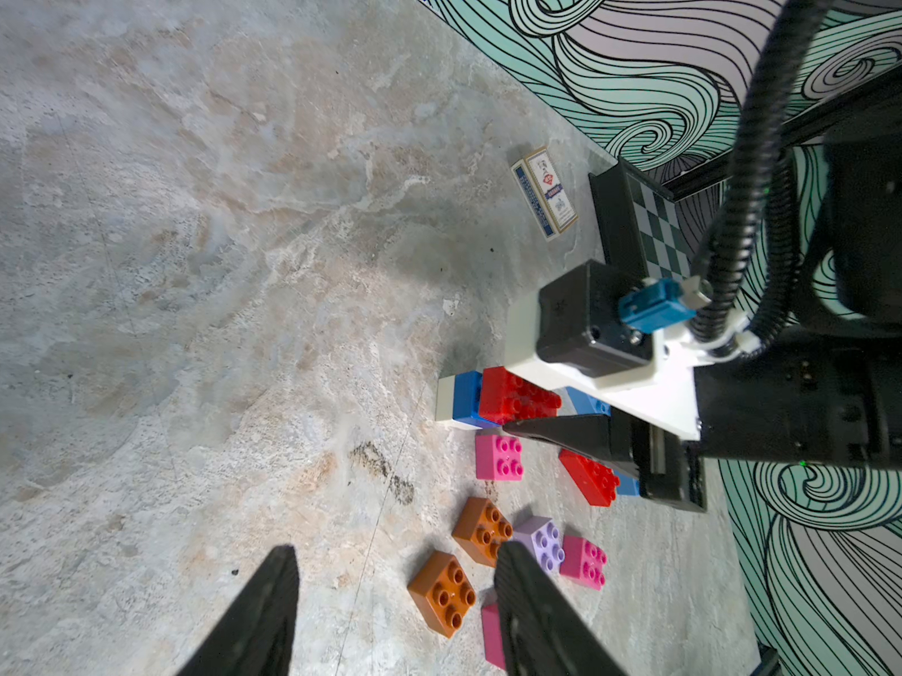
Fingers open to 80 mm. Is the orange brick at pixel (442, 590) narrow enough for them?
Yes
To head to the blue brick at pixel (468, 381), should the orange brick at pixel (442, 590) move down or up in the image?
Up
